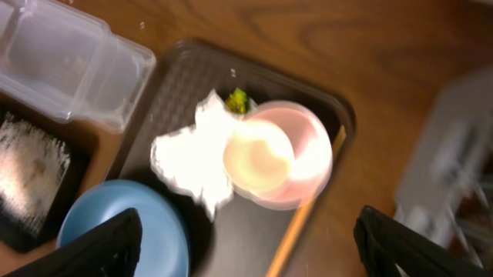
Operator: For a person standing where the camera is and facing the same way, which hand, left or right, is nearer to the bowl at (120, 195)?
Robot: left
Operator: Left or right: which direction should I push the bowl at (120, 195) to widen its gap from the photo's centre line?
Robot: left
